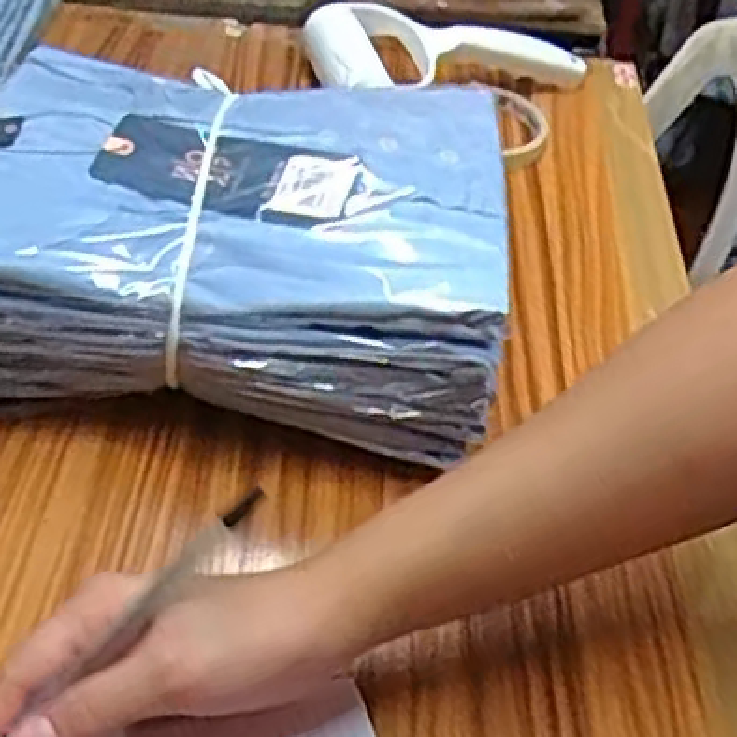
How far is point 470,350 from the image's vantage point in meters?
0.44

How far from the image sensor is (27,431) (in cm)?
47.3

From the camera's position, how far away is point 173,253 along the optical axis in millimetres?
452

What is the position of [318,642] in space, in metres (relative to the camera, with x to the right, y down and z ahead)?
(-0.017, 0.092, 0.347)

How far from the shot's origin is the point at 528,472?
0.37 m

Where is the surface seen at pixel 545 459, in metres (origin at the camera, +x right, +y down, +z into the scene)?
(0.060, 0.032, 0.374)

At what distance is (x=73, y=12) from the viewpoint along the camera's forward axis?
2.567 feet

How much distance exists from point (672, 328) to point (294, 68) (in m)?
0.45

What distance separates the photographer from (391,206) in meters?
0.47

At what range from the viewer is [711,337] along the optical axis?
1.249 ft

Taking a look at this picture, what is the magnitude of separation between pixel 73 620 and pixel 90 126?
0.26 m

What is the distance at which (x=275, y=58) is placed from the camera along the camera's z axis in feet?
2.54

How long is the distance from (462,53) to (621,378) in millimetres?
408

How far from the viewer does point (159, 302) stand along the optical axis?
1.452ft

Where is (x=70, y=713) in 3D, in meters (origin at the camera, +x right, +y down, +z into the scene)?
(-0.094, 0.109, 0.315)
